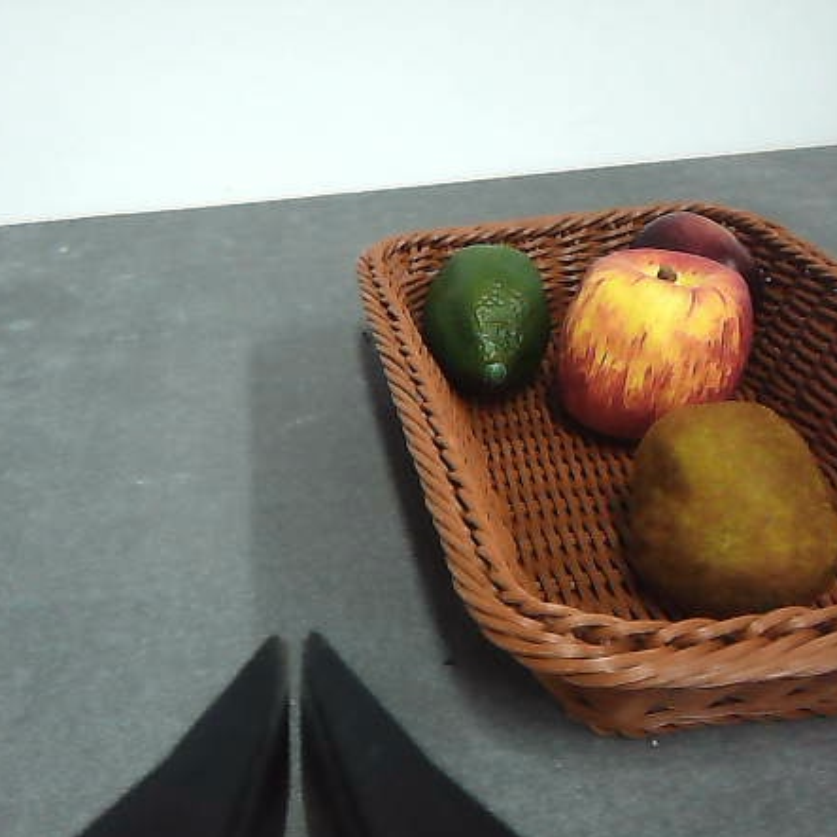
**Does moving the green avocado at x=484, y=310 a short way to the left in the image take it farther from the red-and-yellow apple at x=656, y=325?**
yes

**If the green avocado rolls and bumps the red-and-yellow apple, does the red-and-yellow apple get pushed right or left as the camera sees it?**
right

